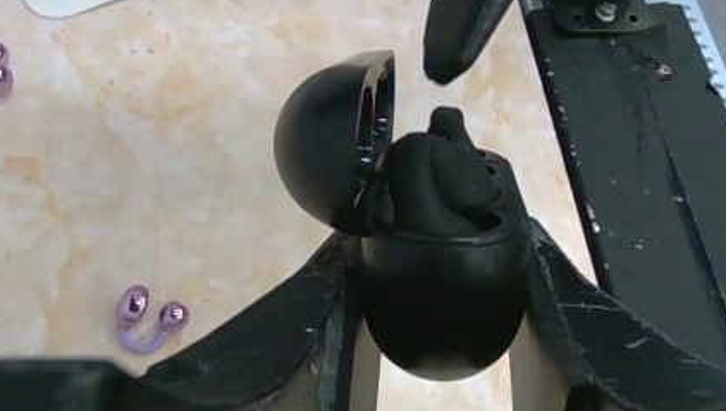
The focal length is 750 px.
Of point [520, 270] and point [98, 298], the shallower in depth is point [520, 270].
Measured from the camera, point [140, 322] is 13 inches away.
In this image, the depth of point [420, 200] is roughly 4 inches.
Measured from the camera, point [326, 276] is 5 inches away.
Point [38, 136] has a depth from the camera of 15 inches.
The distance from the camera to point [568, 86] comes out to 17 inches.
The distance separating point [326, 276] and point [38, 136] is roughly 12 inches.
The direct distance between point [98, 298] and point [420, 200] works out to 11 inches.
